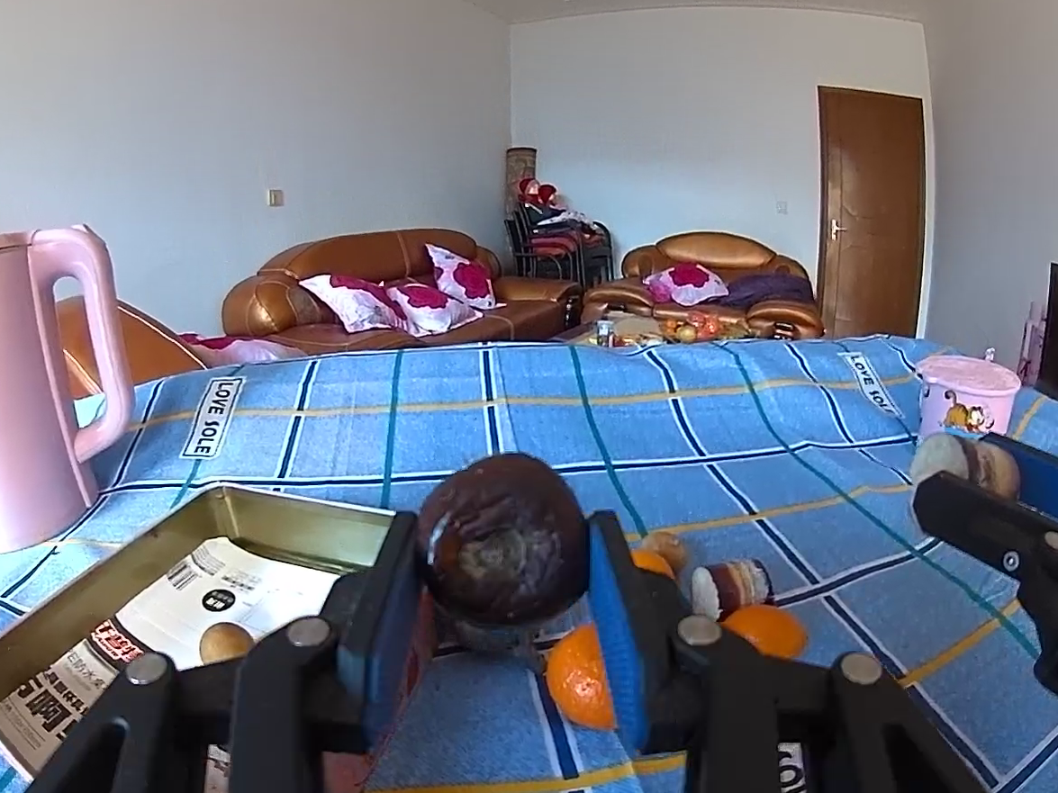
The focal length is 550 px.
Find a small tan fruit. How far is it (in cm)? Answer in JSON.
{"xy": [225, 642], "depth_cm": 19.2}
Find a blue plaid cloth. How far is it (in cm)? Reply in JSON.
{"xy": [610, 421], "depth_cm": 43.1}
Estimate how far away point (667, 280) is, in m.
3.38
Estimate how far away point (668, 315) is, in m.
2.95
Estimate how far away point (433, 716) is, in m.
0.19
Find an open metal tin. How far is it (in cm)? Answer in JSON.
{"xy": [70, 619], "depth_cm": 17.7}
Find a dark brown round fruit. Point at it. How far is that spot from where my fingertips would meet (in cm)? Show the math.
Where the fingertips would meet: at (503, 531), depth: about 13.1 cm
Dark brown round fruit: at (502, 538), depth: about 10.5 cm
Forward = object depth - fingertip depth = 10.5 - 13.1 = -2.6 cm
Right of the fingertips: about 0.0 cm
Down from the fingertips: about -0.5 cm
Total distance = sqrt(forward^2 + right^2 + down^2) = sqrt((-2.6)^2 + 0.0^2 + (-0.5)^2) = 2.6 cm
